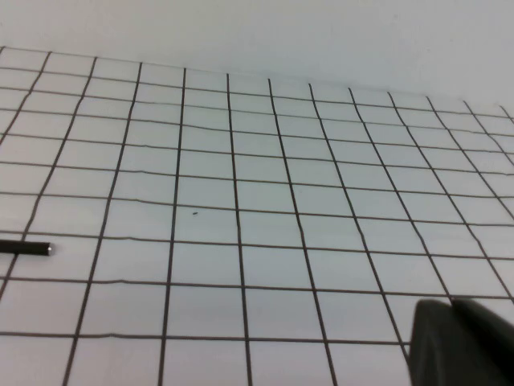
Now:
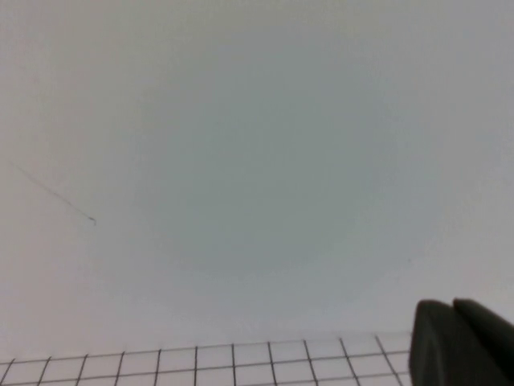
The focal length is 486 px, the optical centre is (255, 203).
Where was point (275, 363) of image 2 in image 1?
[275, 96]
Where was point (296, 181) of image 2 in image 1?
out of view
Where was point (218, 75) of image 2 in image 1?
out of view
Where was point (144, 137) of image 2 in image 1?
out of view
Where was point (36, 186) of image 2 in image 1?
out of view
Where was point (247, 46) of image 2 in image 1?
out of view
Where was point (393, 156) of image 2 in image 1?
out of view
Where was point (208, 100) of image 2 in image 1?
out of view
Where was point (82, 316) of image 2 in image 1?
out of view
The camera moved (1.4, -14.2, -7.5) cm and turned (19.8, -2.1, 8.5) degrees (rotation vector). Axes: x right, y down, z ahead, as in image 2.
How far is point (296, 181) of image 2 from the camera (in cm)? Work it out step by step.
In image 1: out of view, so can't triangulate
Depth by eye ≈ 59.1 cm
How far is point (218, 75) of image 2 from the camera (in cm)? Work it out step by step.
In image 1: out of view, so can't triangulate
Depth by eye ≈ 52.4 cm
